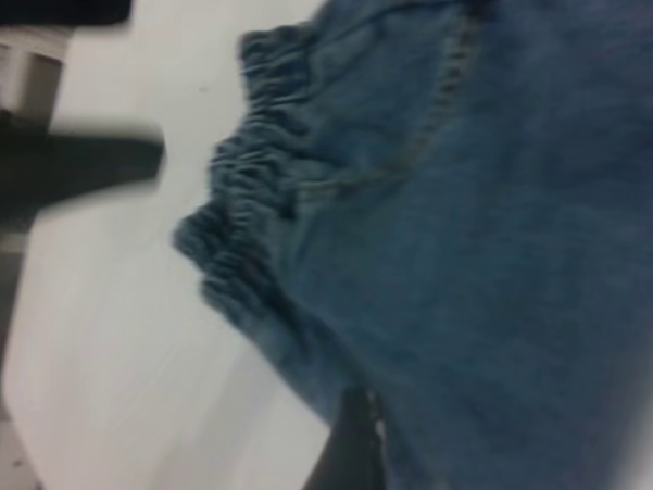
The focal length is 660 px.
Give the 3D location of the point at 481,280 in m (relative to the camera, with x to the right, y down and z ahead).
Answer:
(0.062, 0.014, 0.265)

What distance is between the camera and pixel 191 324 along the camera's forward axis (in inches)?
18.73

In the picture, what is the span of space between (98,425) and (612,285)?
1.596ft

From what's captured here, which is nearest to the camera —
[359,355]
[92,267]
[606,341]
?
[606,341]

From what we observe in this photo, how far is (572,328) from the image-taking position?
0.776 feet

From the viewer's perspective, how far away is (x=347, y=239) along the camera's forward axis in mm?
323

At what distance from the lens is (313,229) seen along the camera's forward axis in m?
0.34

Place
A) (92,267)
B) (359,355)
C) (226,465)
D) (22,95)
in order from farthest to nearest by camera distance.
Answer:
1. (22,95)
2. (92,267)
3. (226,465)
4. (359,355)

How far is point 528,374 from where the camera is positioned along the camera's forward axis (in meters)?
0.24

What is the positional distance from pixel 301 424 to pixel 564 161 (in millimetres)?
203

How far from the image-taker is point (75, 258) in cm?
68.4

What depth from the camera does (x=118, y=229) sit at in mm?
604

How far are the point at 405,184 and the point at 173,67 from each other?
324mm

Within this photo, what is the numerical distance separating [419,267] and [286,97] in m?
0.15

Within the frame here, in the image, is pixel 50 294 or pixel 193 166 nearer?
pixel 193 166

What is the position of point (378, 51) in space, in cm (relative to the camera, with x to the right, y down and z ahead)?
(2.6, -9.7, 33.6)

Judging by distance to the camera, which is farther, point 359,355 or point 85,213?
point 85,213

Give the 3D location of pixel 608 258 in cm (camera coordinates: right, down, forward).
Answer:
(9.7, 0.5, 23.1)

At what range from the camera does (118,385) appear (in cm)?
56.0

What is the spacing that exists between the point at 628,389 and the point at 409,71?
17.2 cm

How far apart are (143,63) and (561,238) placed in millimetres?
468

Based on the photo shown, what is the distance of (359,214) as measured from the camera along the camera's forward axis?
32.2cm

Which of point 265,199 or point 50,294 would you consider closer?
point 265,199
